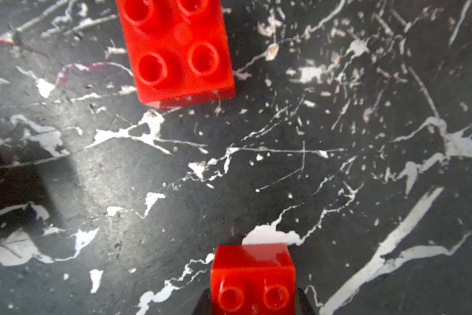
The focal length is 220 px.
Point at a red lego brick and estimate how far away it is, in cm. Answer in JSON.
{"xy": [170, 16], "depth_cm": 7.0}
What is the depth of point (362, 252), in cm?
10.7
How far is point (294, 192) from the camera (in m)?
0.101
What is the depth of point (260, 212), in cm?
10.1
